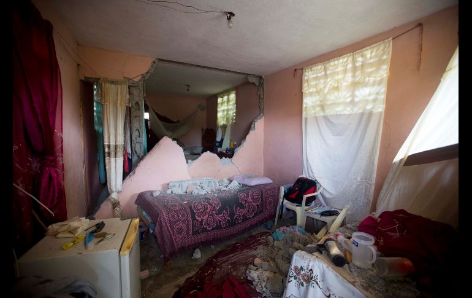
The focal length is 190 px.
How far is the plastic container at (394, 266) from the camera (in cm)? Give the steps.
Opposite edges: (374, 266), (414, 267)
Actual size ≈ 21.5 cm
Size in the image = sqrt((414 - 374)^2 + (267 - 266)^2) = 40 px
Distance from the camera = focal length * actual size / size in the image = 190 * 21.5 / 40 = 102.1 cm
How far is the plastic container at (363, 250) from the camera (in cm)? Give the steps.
Opposite edges: (363, 232), (363, 268)
Actual size ≈ 21.6 cm
Size in the image = 268 - 232 = 36 px
Distance from the camera = focal length * actual size / size in the image = 190 * 21.6 / 36 = 114.0 cm
